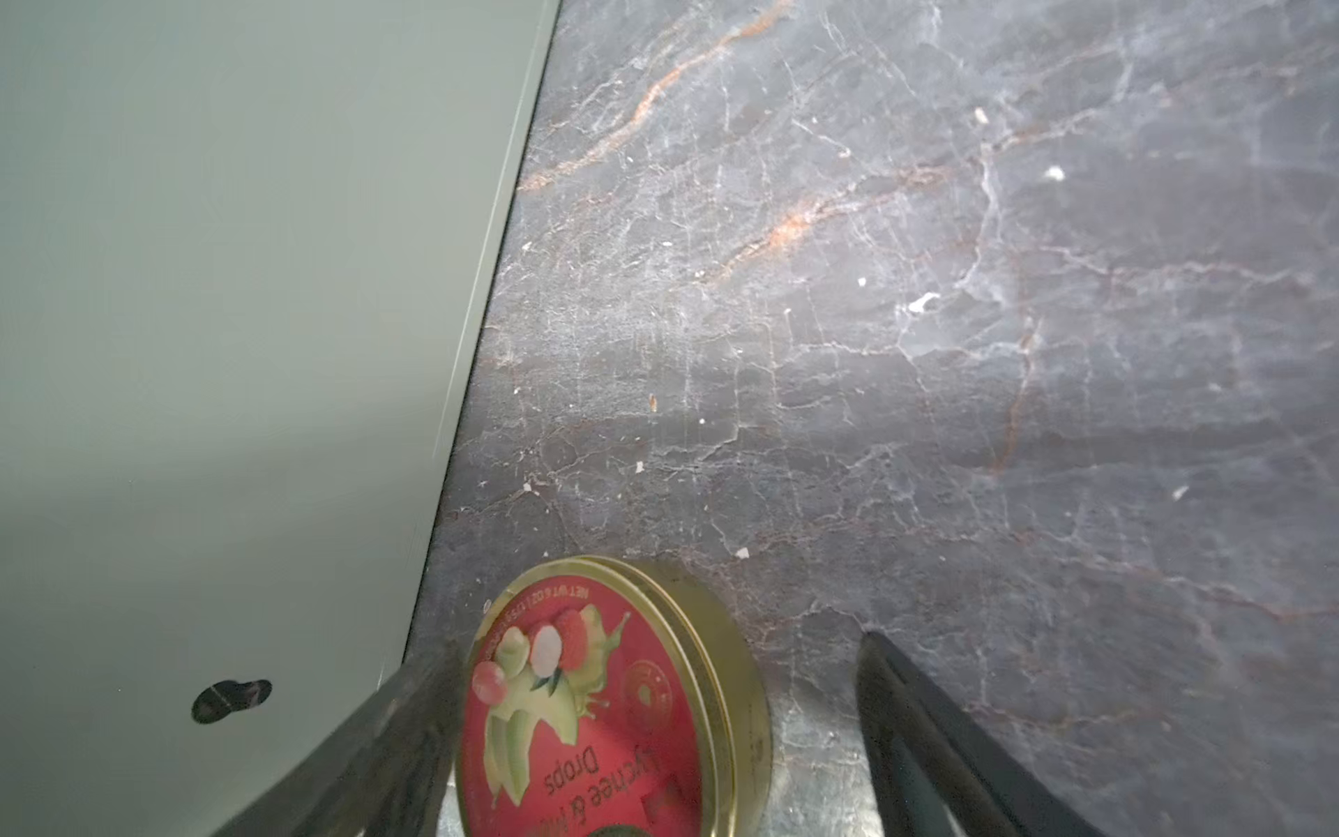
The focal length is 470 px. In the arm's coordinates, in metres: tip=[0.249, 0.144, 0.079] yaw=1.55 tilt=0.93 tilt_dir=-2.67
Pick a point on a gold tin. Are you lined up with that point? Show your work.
Gold tin: pixel (685, 614)
Spot straight below the gripper: (768, 629)
Offset right in the picture ≈ -0.014 m
Offset up in the picture ≈ 0.005 m
Picture right, in the arm's axes = (cos(yaw), sin(yaw)) = (cos(1.55), sin(1.55)) = (0.021, 1.000)
Picture up, in the arm's axes = (-sin(yaw), cos(yaw)) = (-1.000, 0.021)
Move = offset right * picture right + offset up * picture up = -0.014 * (0.021, 1.000) + 0.005 * (-1.000, 0.021) = (-0.005, -0.014) m
Goal = tip + move = (0.249, 0.144) + (-0.005, -0.014) = (0.244, 0.130) m
Distance to move = sqrt((-0.005)^2 + (-0.014)^2) = 0.015 m
Lined up (within 0.02 m)? 0.015 < 0.02, so yes
